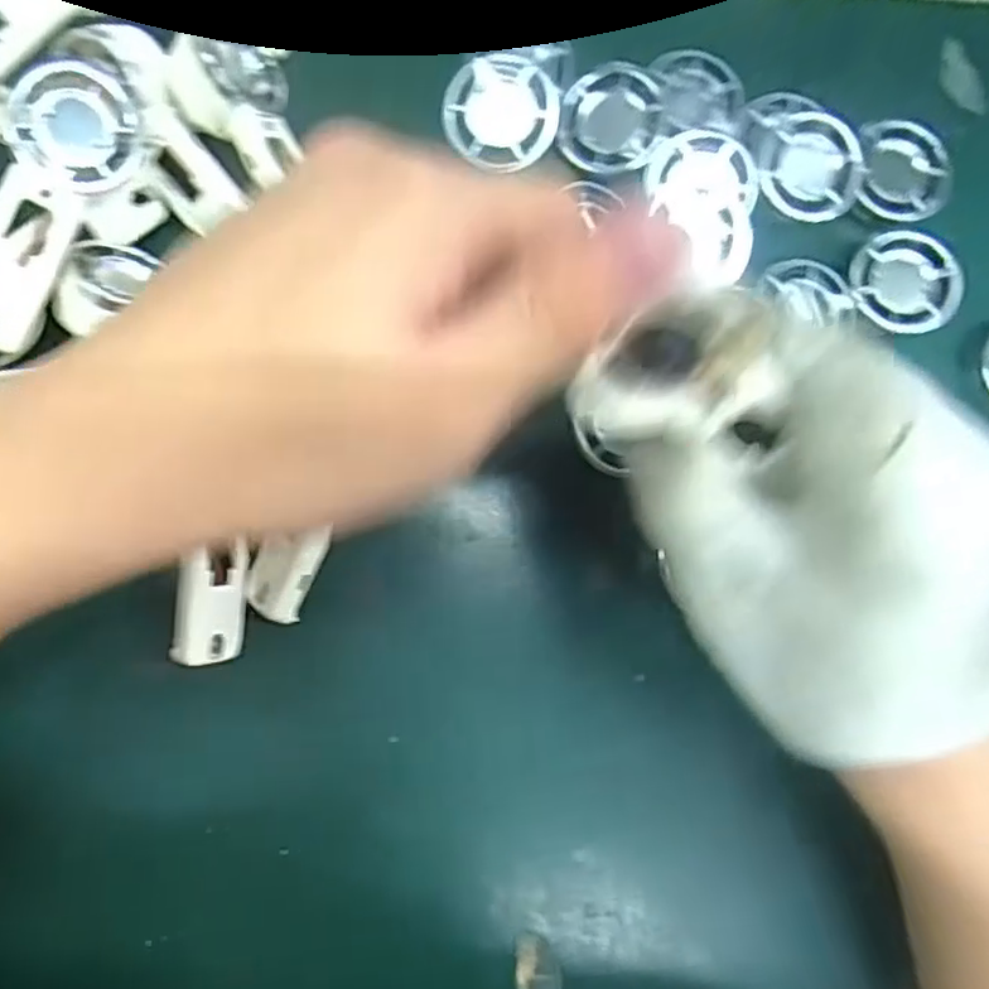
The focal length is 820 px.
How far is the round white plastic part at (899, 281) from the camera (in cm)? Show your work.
Edge pixels: (848, 281), (964, 281)
Actual size ≈ 4.3 cm
Size in the image = 964 − 848 = 116 px
Depth = focal length × actual size / size in the image = 820 × 4.3 / 116 = 30.4 cm
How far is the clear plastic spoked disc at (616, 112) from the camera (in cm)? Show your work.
Edge pixels: (609, 62), (609, 177)
Actual size ≈ 4.2 cm
Size in the image = 177 − 62 = 115 px
Depth = focal length × actual size / size in the image = 820 × 4.2 / 115 = 29.9 cm
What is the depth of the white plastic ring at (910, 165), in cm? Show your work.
Edge pixels: (904, 119), (904, 223)
Actual size ≈ 3.9 cm
Size in the image = 223 − 119 = 104 px
Depth = focal length × actual size / size in the image = 820 × 3.9 / 104 = 30.8 cm
